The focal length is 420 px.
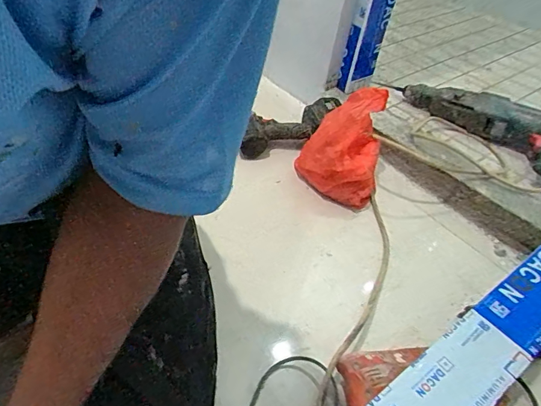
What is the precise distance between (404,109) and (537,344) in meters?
0.683

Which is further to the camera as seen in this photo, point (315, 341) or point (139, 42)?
point (315, 341)

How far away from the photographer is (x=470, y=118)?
96.5cm

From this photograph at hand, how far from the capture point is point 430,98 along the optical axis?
1039 mm

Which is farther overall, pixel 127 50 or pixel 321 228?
pixel 321 228

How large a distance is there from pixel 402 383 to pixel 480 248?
41.6cm

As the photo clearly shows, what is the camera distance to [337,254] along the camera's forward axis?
2.388ft

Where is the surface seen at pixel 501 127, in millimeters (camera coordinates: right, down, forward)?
(478, -157, 910)

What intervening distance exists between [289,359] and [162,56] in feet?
1.588

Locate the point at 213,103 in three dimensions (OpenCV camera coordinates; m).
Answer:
(-0.034, -0.059, 0.246)

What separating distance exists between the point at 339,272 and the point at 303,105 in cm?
47.7

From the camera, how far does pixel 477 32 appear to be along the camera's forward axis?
1.461 metres

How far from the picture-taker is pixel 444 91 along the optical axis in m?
0.999

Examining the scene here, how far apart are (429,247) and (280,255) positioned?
300mm

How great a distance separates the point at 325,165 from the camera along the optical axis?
77.0 cm

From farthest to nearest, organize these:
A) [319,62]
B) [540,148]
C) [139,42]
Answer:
[319,62], [540,148], [139,42]

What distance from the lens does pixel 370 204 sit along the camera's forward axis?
0.829 meters

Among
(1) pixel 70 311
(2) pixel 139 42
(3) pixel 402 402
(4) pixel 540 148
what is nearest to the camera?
(2) pixel 139 42

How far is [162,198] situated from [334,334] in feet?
1.349

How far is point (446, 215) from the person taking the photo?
824 millimetres

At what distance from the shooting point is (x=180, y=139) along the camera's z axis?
10.22 inches

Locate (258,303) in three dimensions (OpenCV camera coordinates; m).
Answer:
(-0.019, 0.156, 0.649)

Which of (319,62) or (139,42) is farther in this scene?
(319,62)
